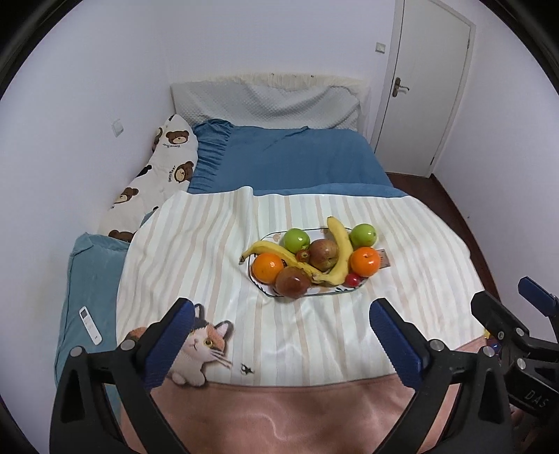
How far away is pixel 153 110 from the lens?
1076 millimetres

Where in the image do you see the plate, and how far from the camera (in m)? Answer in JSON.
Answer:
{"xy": [328, 290], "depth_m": 0.413}

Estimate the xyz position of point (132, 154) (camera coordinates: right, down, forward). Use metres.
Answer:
(-0.844, -0.467, 0.947)

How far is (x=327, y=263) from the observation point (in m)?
0.42

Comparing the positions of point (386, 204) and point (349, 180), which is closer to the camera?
point (386, 204)

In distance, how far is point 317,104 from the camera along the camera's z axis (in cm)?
137.4

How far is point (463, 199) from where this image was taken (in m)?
1.50

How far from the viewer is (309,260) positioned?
43.4cm

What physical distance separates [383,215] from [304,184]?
2.041 feet

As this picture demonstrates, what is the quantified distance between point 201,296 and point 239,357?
0.14m

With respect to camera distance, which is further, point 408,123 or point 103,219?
point 408,123

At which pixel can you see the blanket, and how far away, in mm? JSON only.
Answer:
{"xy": [280, 412], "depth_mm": 265}

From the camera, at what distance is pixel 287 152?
1268mm

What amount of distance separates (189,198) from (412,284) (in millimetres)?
598

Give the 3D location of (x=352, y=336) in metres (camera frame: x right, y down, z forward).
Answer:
(0.133, 0.185, 0.349)

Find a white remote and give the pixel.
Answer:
[90,324]

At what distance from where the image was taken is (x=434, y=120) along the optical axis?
4.659 feet

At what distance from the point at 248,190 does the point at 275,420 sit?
49.4cm

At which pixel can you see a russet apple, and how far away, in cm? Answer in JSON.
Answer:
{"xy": [323, 253], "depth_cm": 41.0}

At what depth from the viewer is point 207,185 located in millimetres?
1085

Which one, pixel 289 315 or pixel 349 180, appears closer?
pixel 289 315
